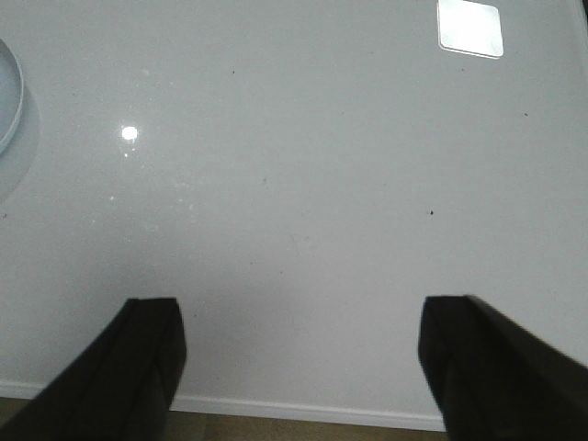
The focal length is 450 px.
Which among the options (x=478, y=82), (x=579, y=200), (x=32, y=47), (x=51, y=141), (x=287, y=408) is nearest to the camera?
(x=287, y=408)

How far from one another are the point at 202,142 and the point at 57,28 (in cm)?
17.5

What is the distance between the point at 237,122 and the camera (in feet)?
1.33

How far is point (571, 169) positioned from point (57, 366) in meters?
0.48

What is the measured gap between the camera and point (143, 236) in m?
0.35

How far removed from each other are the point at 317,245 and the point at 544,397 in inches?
11.77

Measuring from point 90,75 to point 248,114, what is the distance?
0.14 m

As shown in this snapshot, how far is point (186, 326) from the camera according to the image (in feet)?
1.09

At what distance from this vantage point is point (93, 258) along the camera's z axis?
340 mm

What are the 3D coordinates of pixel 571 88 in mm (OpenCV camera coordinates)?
(302, -130, 491)

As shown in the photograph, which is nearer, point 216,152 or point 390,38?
point 216,152

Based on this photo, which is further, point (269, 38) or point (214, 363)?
point (269, 38)

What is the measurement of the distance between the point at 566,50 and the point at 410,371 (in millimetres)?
410

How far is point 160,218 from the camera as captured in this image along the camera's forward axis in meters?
0.36

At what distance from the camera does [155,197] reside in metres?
0.37

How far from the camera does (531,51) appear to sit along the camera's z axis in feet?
1.65

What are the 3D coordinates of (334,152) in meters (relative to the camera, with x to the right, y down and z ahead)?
(0.040, -0.053, 0.411)

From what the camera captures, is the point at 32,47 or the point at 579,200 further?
the point at 579,200

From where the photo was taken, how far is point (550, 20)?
530 millimetres

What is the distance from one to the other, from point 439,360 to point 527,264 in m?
0.35

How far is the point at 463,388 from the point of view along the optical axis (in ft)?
0.28

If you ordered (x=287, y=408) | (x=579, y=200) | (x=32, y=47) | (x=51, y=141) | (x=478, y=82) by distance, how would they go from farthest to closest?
(x=478, y=82) → (x=579, y=200) → (x=32, y=47) → (x=51, y=141) → (x=287, y=408)

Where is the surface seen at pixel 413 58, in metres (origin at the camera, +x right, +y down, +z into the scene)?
(0.127, -0.157, 0.472)
